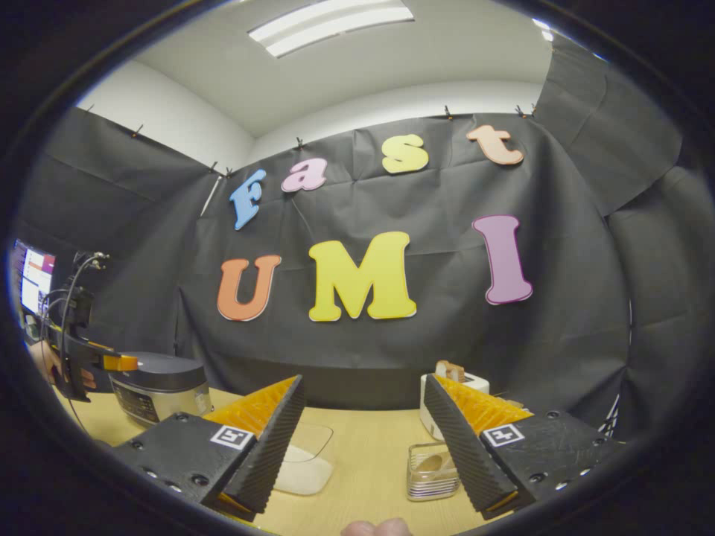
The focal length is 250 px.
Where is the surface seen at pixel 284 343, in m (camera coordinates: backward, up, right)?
(-0.809, -0.300, -0.261)

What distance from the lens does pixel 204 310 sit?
98.8 centimetres

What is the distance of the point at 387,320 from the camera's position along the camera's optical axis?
72.8 cm

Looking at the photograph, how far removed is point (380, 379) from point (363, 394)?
0.08 meters

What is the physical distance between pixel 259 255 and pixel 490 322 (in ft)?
3.10

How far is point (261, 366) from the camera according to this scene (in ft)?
2.61

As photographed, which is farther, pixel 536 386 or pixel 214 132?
pixel 214 132

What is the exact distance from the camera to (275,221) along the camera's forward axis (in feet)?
3.52

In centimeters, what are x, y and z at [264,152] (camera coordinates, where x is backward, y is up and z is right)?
(-219.3, 140.8, -96.4)

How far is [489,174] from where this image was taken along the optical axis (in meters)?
0.79

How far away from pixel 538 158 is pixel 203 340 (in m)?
1.72

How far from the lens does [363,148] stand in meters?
1.09

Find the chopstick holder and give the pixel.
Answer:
(432, 470)

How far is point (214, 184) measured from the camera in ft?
4.57

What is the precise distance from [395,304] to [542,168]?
0.86 metres

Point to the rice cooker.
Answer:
[161,383]

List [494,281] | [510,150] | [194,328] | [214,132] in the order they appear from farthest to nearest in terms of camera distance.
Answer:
[214,132]
[194,328]
[510,150]
[494,281]

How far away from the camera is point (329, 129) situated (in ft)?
6.29

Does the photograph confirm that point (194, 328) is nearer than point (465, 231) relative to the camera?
No
